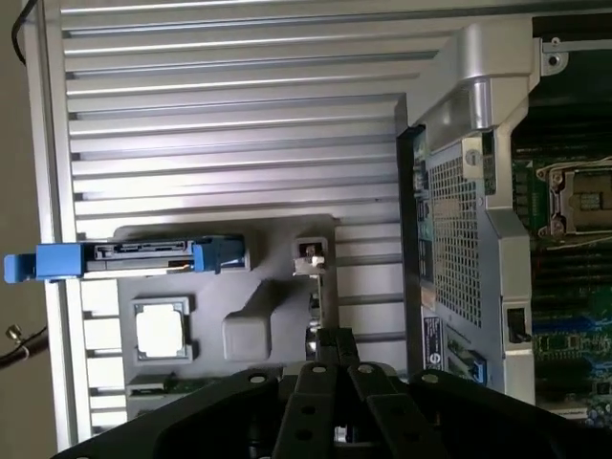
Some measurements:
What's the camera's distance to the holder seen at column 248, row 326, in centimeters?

22.9cm.

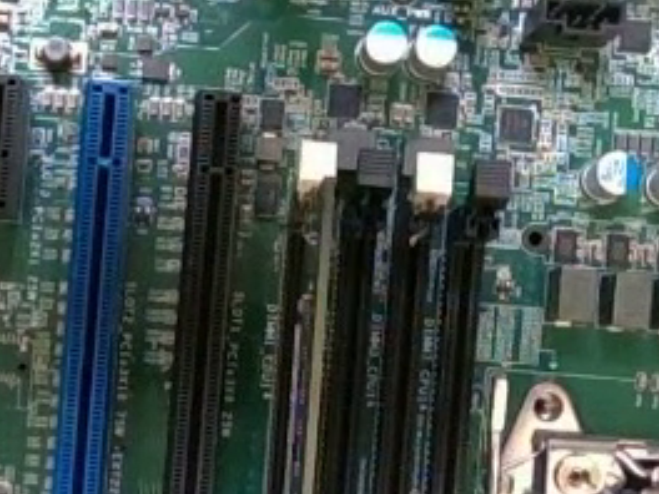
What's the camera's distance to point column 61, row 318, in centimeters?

18.3cm.

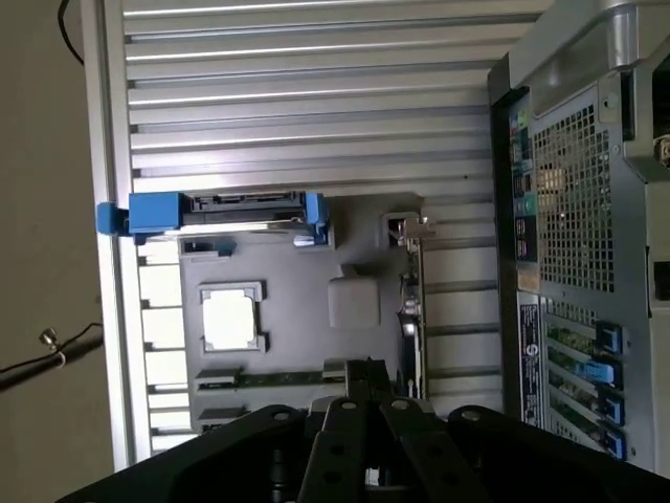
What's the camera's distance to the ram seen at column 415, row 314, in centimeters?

29.6cm.

